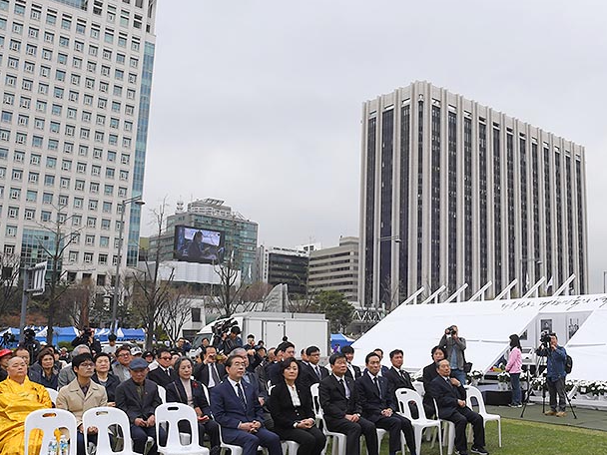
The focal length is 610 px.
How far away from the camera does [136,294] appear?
51075 mm

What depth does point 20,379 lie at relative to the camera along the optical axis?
678cm

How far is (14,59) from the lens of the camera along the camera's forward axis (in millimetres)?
80029

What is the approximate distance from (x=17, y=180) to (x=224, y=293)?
47.0 metres

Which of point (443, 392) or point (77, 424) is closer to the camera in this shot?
point (77, 424)

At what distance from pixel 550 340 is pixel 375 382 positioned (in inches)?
214

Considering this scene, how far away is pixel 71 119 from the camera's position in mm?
83124

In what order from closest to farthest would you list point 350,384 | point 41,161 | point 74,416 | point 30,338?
point 74,416 < point 350,384 < point 30,338 < point 41,161

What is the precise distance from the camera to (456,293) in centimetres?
2067

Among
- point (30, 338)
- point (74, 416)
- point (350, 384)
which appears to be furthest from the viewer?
point (30, 338)

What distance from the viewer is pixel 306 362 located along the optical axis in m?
7.71

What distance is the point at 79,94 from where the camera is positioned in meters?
84.2

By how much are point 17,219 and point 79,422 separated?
252 ft

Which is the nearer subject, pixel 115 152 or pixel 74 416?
pixel 74 416

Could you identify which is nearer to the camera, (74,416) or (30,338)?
(74,416)

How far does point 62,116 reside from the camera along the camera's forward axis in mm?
82456

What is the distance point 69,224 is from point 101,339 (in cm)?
5392

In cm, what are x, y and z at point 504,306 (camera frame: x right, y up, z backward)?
(617, -244, -1764)

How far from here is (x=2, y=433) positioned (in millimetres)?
6402

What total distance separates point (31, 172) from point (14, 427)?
78.4 meters

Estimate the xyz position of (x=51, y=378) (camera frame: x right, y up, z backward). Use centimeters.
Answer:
(-319, -201, -854)

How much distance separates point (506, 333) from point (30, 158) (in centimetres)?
7395

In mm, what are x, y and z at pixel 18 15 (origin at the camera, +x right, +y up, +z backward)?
(-32571, 24719, -80816)
